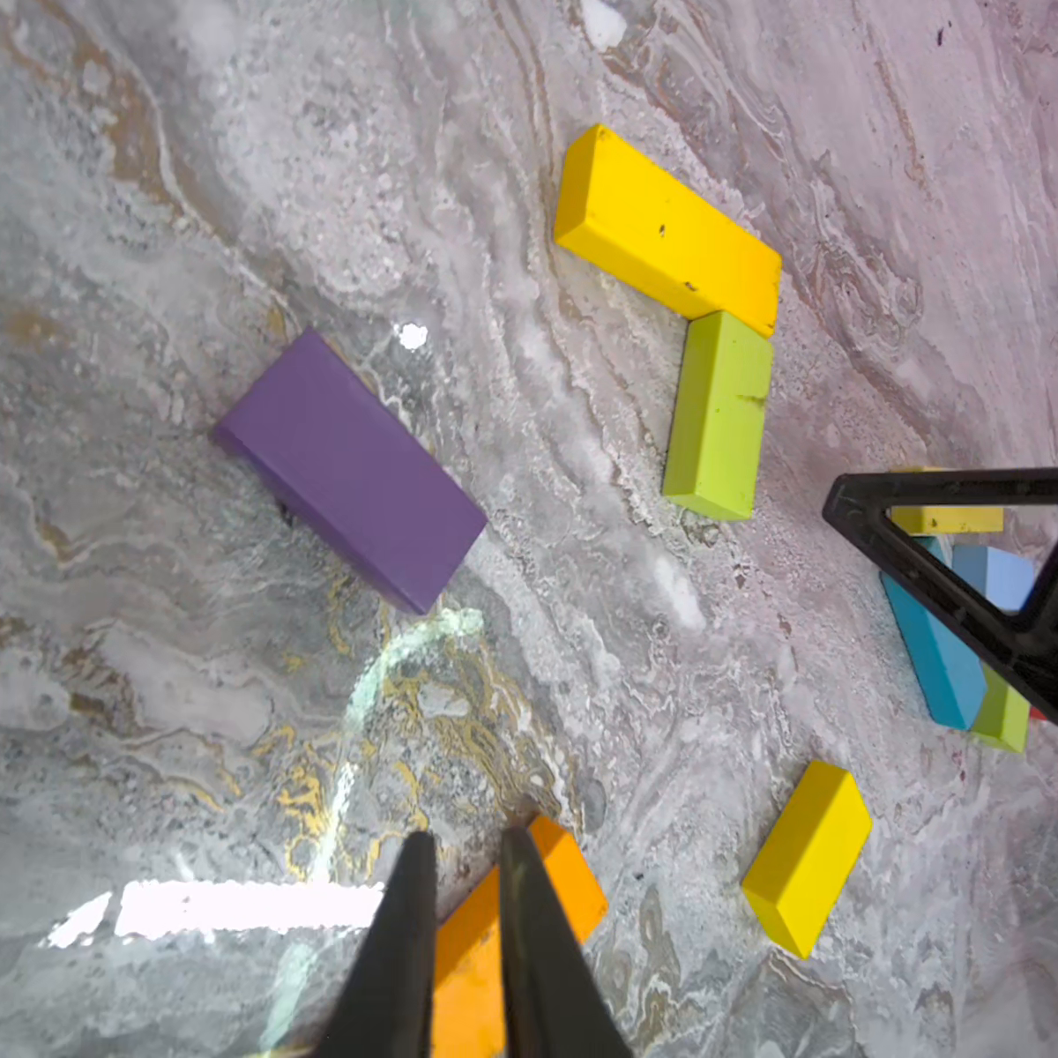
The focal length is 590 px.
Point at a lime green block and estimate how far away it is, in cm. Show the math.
Location: (718, 394)
Opposite edges: (706, 515), (732, 315)
Size in pixels = √((732 − 706)² + (515 − 315)²) = 202 px
Real size ≈ 6.3 cm
Distance = focal length × real size / size in pixels = 590 × 6.3 / 202 = 18.4 cm
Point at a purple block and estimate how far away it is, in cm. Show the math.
Location: (337, 457)
Opposite edges: (258, 379), (458, 566)
Size in pixels = √((458 − 258)² + (566 − 379)²) = 274 px
Real size ≈ 5.9 cm
Distance = focal length × real size / size in pixels = 590 × 5.9 / 274 = 12.7 cm
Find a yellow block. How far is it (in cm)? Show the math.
Location: (637, 222)
Opposite edges: (636, 287), (701, 198)
Size in pixels = √((701 − 636)² + (287 − 198)²) = 110 px
Real size ≈ 3.4 cm
Distance = focal length × real size / size in pixels = 590 × 3.4 / 110 = 18.2 cm
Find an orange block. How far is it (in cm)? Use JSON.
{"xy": [466, 945], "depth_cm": 14.7}
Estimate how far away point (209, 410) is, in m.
0.130
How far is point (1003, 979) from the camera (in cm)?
34.0
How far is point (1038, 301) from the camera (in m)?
0.381
